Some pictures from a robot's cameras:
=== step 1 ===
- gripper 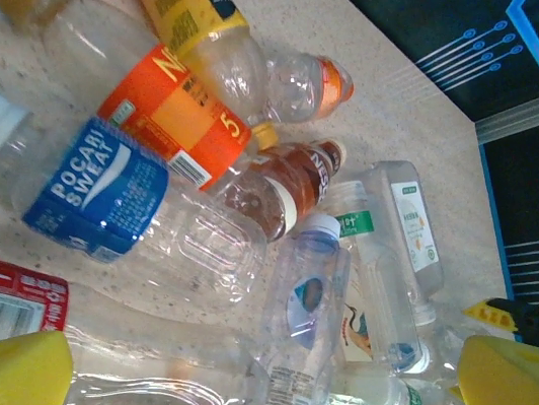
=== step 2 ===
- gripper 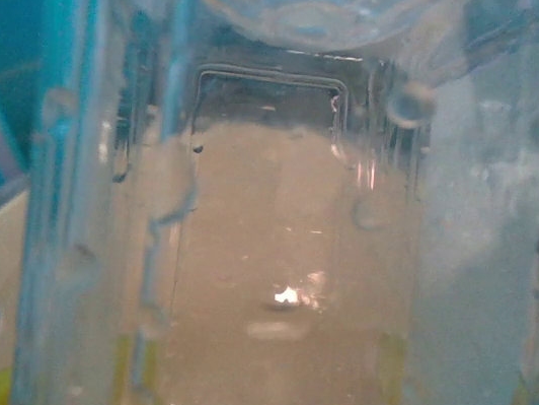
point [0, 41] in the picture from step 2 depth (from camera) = 17.4 centimeters
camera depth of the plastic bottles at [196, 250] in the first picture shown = 20.3 centimeters
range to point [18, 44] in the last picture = 18.0 centimeters
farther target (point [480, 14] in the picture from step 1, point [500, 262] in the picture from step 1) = Point [500, 262] in the picture from step 1
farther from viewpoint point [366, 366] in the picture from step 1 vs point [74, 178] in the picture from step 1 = Point [366, 366] in the picture from step 1
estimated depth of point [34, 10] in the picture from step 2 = 17.7 centimeters
